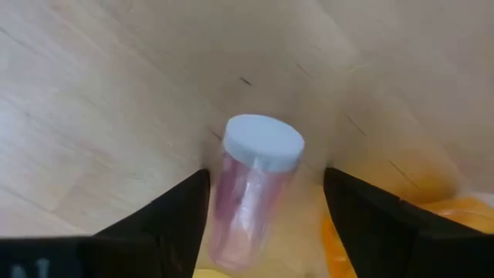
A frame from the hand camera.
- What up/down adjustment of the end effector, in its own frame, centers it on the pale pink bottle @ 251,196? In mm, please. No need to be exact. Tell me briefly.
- Just 2 mm down.
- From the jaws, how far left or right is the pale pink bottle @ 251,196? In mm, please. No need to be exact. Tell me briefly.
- It comes to 9 mm to the left.
